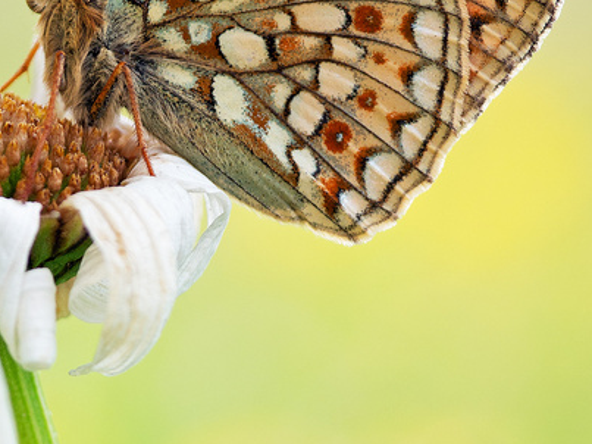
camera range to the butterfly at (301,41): 0.105 m
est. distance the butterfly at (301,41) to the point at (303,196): 0.011 m
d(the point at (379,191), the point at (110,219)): 0.027 m
